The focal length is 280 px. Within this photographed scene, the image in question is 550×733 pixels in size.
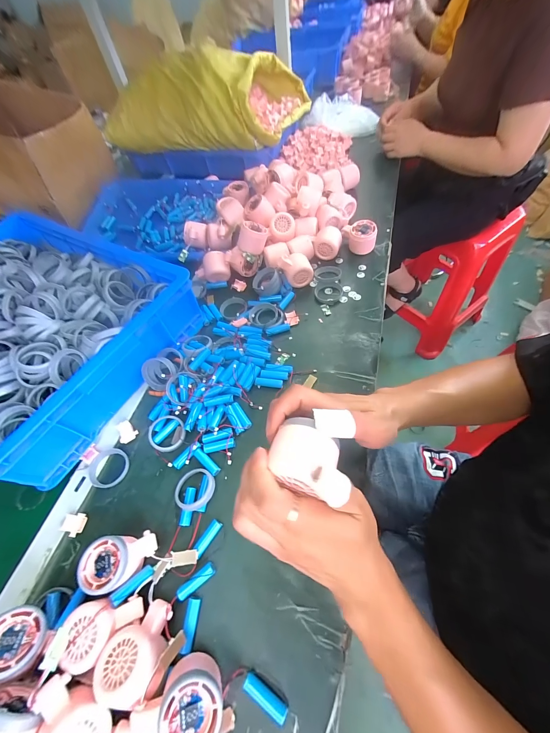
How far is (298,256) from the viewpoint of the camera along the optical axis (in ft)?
1.95

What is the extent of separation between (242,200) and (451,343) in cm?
112.7

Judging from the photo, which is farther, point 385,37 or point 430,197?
point 385,37

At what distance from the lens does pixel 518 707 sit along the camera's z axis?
0.830 ft

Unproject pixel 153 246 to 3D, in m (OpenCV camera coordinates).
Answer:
(-0.318, -0.314, 0.729)

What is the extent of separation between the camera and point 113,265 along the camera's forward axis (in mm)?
598

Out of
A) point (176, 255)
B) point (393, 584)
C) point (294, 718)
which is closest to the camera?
point (393, 584)

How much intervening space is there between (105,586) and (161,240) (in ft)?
2.39

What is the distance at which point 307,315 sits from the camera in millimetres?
568

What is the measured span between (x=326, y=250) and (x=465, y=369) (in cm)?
38.8

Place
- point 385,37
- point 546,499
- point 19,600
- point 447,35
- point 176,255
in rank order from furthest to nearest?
point 385,37 > point 447,35 > point 176,255 > point 19,600 > point 546,499

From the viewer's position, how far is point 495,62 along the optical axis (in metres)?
0.65

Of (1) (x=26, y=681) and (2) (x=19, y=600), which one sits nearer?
(1) (x=26, y=681)

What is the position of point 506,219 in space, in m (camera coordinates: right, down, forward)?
(0.742, -0.473, 0.894)

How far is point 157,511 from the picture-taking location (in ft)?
1.34

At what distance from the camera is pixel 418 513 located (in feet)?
1.55

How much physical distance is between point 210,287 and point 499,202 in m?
0.89

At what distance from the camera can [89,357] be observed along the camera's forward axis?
43.0 centimetres

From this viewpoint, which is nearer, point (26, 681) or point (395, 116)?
point (26, 681)

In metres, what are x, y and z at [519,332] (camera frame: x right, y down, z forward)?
(1.093, -0.152, 1.243)

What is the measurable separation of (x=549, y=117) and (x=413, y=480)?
0.83 meters

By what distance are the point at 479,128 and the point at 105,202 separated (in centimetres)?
98.2

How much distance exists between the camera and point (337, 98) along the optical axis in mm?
1005
